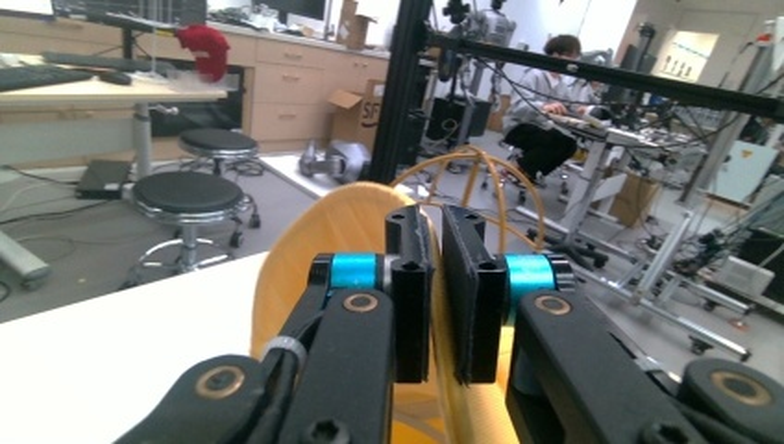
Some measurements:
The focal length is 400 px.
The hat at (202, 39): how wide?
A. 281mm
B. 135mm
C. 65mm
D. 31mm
B
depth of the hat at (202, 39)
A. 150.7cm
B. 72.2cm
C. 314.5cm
A
